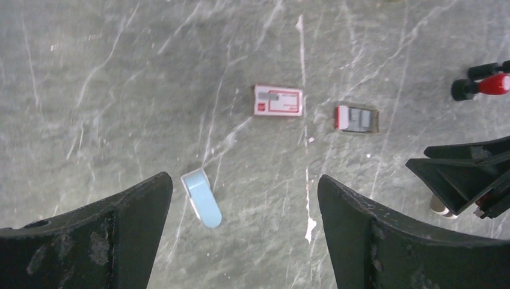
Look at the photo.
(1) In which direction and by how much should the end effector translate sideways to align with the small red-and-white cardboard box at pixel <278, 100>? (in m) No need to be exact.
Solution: right by 0.04
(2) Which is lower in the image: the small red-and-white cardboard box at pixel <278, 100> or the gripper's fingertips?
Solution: the gripper's fingertips
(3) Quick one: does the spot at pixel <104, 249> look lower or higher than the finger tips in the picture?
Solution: lower
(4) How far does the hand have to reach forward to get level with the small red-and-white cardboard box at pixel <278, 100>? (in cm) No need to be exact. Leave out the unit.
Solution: 18
